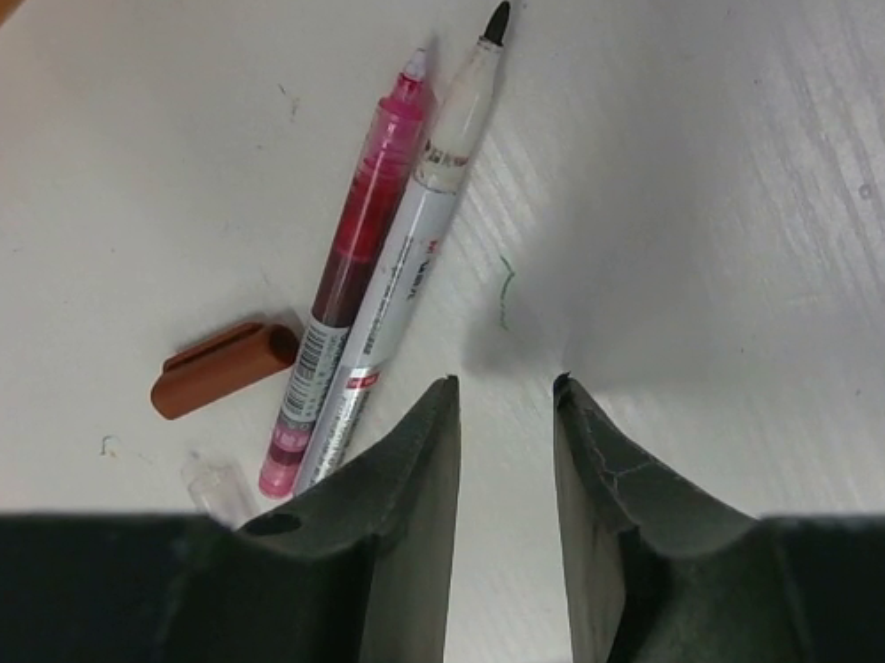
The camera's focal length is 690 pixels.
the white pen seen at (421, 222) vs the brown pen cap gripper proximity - the white pen
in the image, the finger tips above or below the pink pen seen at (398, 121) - below
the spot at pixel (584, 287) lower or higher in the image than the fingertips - higher
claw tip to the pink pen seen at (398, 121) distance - 5.9 cm
